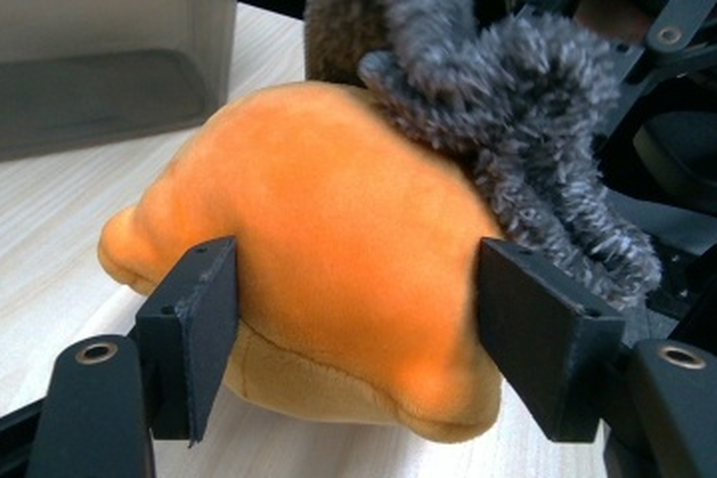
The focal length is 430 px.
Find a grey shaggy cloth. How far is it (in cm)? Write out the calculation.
Location: (498, 94)
Edges: (473, 157), (578, 26)
Size in pixels = √((578 − 473)² + (157 − 26)²) = 168 px
Physical size ≈ 3.5 cm
Distance = focal length × physical size / size in pixels = 430 × 3.5 / 168 = 9.0 cm
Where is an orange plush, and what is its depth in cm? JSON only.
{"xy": [355, 214], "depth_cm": 8.6}
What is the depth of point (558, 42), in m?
0.091
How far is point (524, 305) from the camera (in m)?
0.074
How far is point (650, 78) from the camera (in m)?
0.110
